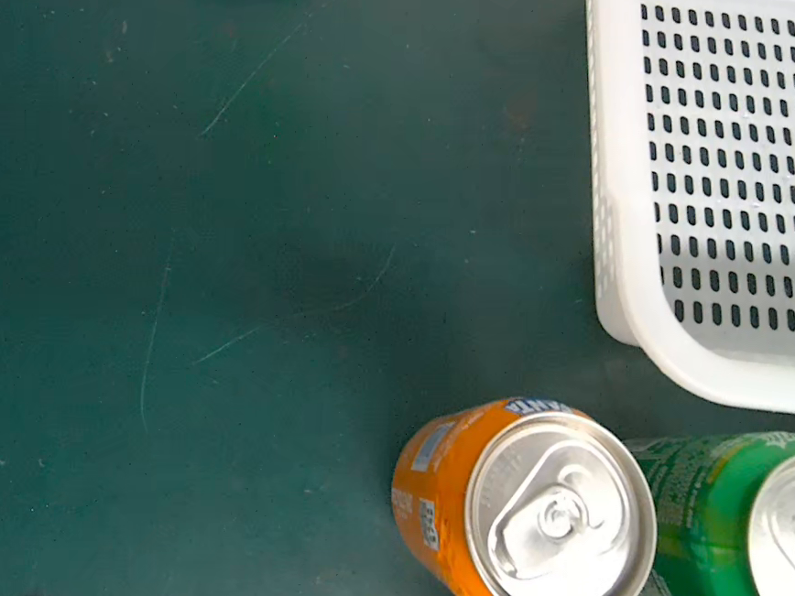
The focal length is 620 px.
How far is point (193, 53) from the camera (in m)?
0.322
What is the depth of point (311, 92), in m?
0.321
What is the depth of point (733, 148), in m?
0.322
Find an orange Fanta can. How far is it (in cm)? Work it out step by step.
Pixel: (523, 508)
Endpoints: (452, 591), (610, 433)
Size in the image = √((610 − 452)² + (591 − 433)²) = 223 px
Real size ≈ 6.2 cm
Depth = focal length × real size / size in the image = 620 × 6.2 / 223 = 17.2 cm
